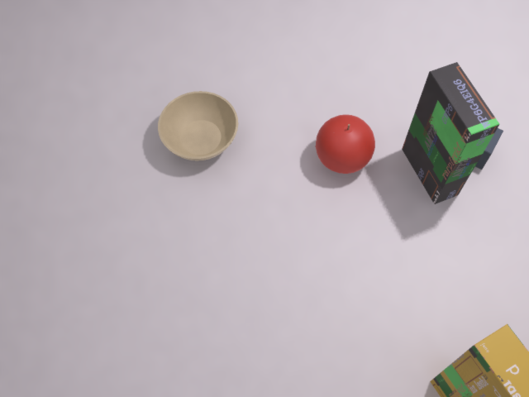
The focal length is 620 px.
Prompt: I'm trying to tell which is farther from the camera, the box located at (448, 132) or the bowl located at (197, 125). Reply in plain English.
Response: Between the box located at (448, 132) and the bowl located at (197, 125), the more distant from the lens is the bowl.

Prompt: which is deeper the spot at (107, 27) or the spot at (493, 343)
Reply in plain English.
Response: Depth comparison of the spot at (107, 27) and the spot at (493, 343): the farther is the spot at (107, 27).

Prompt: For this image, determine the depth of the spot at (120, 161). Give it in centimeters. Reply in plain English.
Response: The scene depth at the spot at (120, 161) is 86.9 centimetres.

